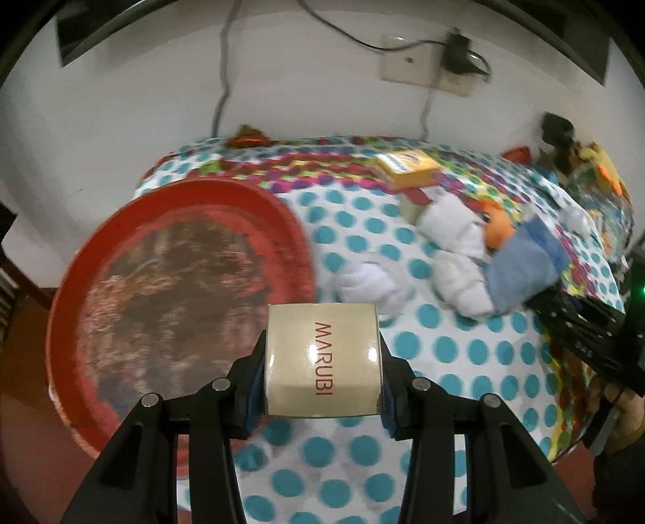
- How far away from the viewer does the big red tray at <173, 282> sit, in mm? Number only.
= 229
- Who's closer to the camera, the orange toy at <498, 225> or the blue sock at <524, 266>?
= blue sock
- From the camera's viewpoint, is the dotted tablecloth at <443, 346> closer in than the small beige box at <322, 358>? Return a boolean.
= false
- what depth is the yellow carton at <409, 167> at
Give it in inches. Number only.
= 11.4
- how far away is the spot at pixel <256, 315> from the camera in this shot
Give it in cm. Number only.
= 21.0
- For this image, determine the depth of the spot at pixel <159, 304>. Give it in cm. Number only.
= 21.4
